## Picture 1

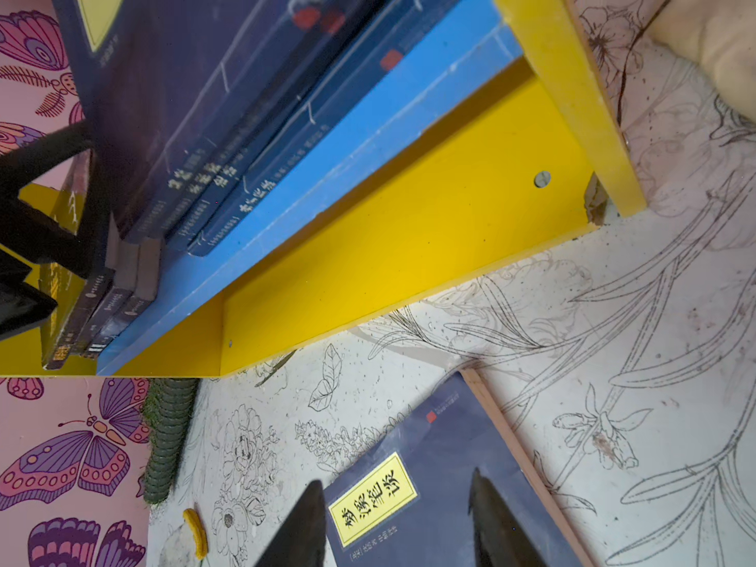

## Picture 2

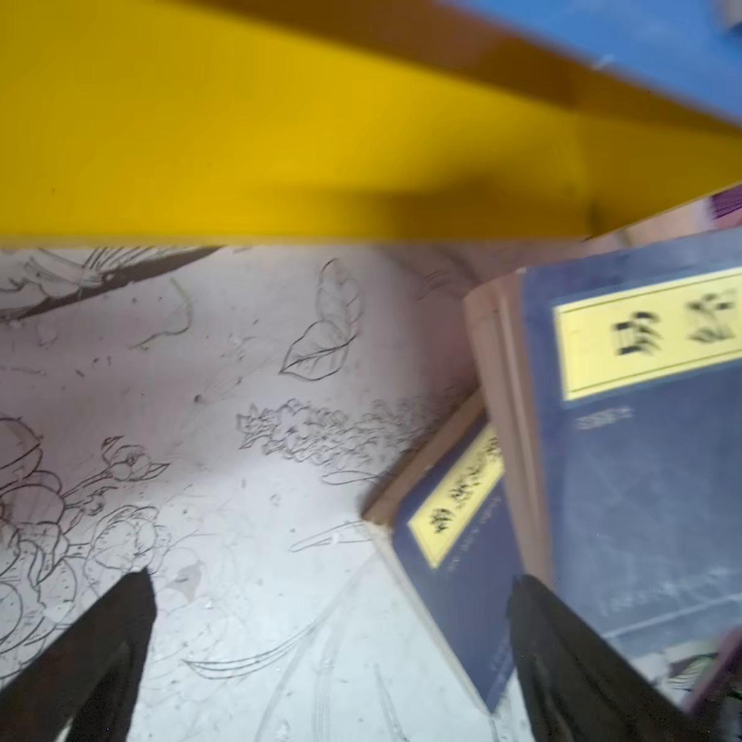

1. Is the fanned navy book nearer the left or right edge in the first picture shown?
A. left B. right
A
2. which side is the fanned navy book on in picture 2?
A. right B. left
A
